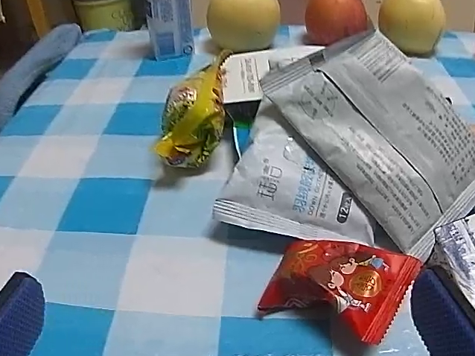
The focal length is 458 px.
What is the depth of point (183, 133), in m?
0.300
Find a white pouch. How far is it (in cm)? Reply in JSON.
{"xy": [282, 193], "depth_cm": 26.2}
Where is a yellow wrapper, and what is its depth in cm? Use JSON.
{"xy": [193, 122], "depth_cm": 29.8}
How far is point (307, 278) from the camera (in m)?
0.208
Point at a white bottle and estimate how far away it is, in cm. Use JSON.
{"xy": [167, 6], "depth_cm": 47.0}
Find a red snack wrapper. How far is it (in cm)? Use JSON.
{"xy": [338, 277], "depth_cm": 21.1}
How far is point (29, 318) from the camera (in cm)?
10.0
